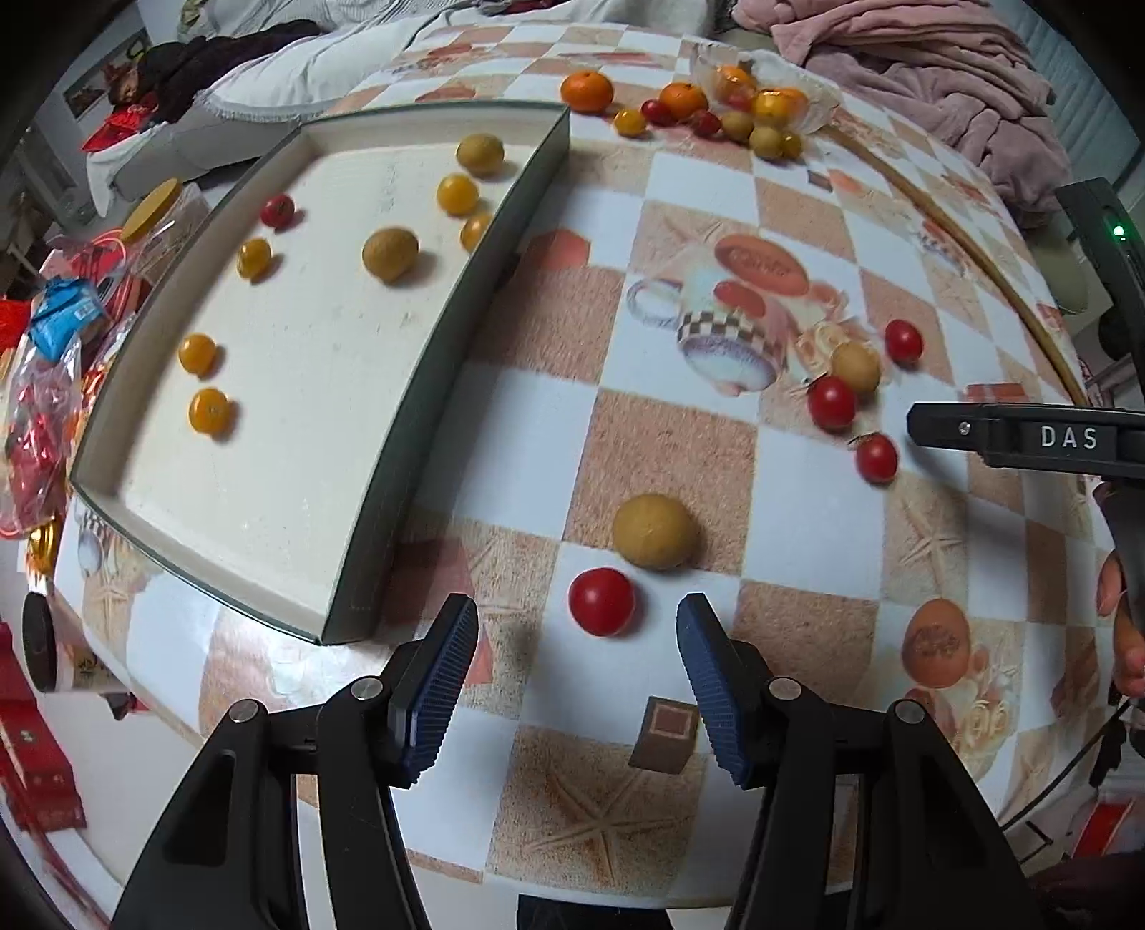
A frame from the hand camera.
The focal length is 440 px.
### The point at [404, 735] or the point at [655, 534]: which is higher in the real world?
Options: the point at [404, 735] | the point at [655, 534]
the point at [404, 735]

